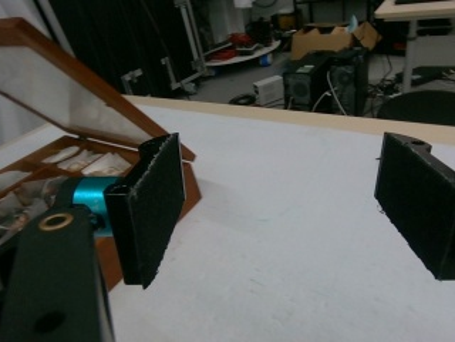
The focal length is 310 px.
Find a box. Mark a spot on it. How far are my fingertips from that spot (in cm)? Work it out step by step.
Where the fingertips would meet: pixel (280, 188), depth ≈ 11.2 cm
Box: pixel (327, 37), depth ≈ 244.0 cm
Forward = object depth - fingertip depth = 244.0 - 11.2 = 232.8 cm
Right of the fingertips ≈ 56.0 cm
Down from the fingertips ≈ -105.6 cm
Distance = √(forward² + right² + down²) = √(232.8² + 56.0² + (-105.6)²) = 261.7 cm
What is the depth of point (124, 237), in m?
0.07
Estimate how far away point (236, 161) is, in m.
0.42
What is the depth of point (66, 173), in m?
0.37
